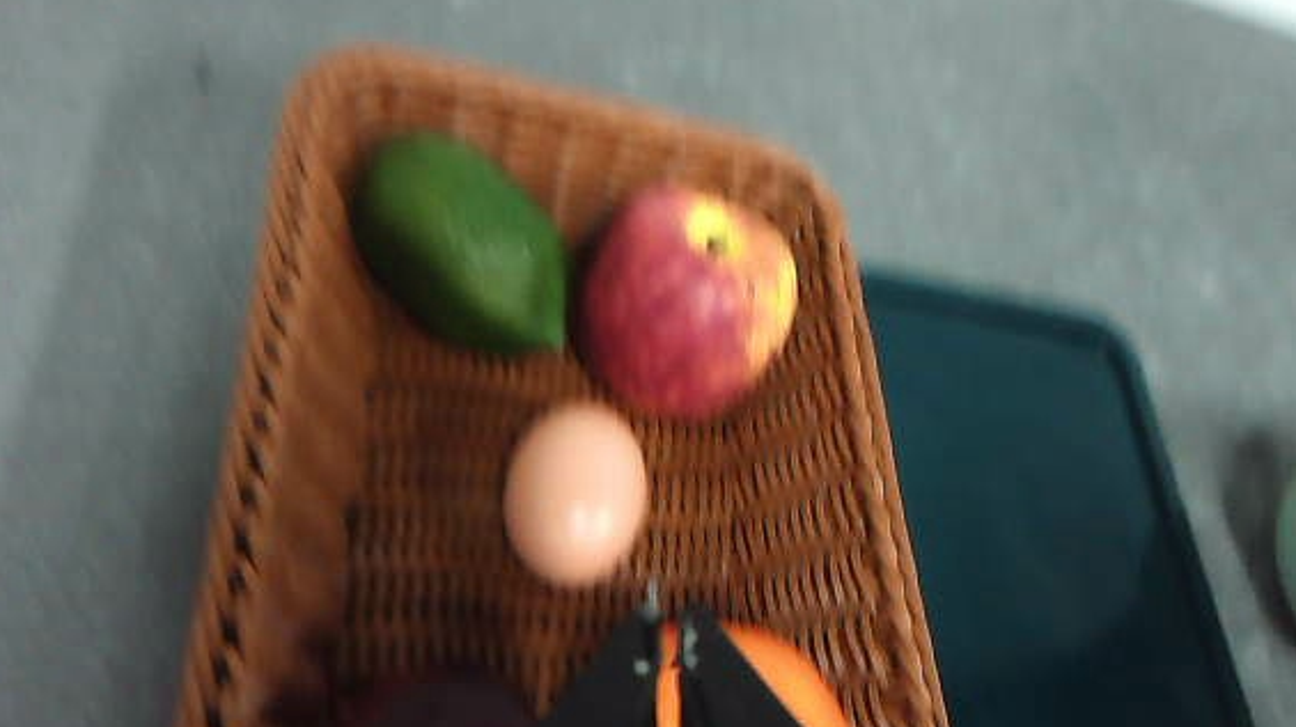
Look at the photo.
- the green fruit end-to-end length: 3.4 inches
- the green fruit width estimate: 2.1 inches
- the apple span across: 2.7 inches
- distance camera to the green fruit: 12.6 inches
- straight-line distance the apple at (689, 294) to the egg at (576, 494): 2.8 inches
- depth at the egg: 11.9 inches
